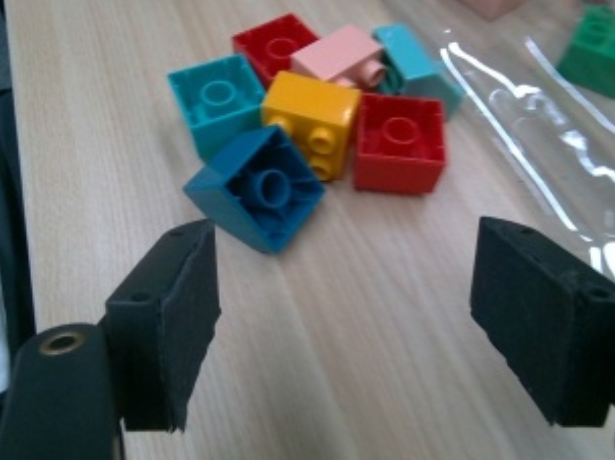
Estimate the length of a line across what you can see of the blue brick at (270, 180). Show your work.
Physical span: about 3.8 cm
Endpoints: (223, 228), (299, 152)
Span in pixels = sqrt((299 - 223)^2 + (228 - 152)^2) = 107 px
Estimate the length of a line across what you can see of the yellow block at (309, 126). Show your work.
Physical span: about 3.2 cm
Endpoints: (263, 115), (350, 137)
Span in pixels = sqrt((350 - 263)^2 + (137 - 115)^2) = 90 px
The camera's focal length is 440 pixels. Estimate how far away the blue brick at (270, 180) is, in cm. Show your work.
Depth = focal length * physical span / span in pixels = 440 * 3.8 / 107 = 15.6 cm
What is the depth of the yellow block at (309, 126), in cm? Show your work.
Depth = focal length * physical span / span in pixels = 440 * 3.2 / 90 = 15.6 cm
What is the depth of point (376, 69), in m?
0.170
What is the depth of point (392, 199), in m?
0.174
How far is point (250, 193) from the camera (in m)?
0.149
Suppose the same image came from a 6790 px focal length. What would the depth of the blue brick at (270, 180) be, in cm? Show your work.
Depth = focal length * physical span / span in pixels = 6790 * 3.8 / 107 = 241.1 cm
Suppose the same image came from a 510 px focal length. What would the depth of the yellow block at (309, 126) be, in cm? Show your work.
Depth = focal length * physical span / span in pixels = 510 * 3.2 / 90 = 18.1 cm
